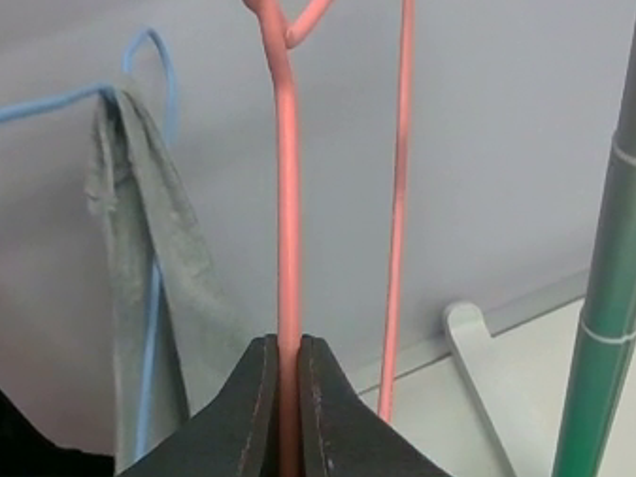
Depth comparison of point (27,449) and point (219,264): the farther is point (219,264).
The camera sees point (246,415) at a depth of ten centimetres.
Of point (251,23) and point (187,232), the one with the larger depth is point (251,23).
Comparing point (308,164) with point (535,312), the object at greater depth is point (535,312).
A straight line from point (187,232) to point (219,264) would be sixteen centimetres long.
